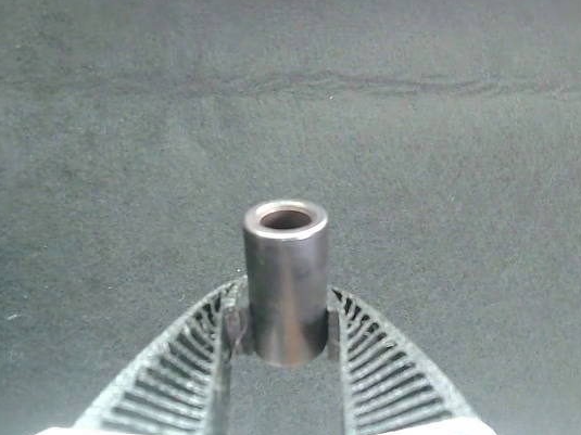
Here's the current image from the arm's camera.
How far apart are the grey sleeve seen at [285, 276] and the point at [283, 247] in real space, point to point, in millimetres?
Best guess: 8mm.
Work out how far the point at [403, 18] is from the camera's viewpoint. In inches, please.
Close to 13.3in.
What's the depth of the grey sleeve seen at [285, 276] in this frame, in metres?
Close to 0.113m.
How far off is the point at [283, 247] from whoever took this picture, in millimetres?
The depth is 109mm.
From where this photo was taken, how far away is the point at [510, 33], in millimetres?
371mm.
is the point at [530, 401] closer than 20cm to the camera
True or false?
False
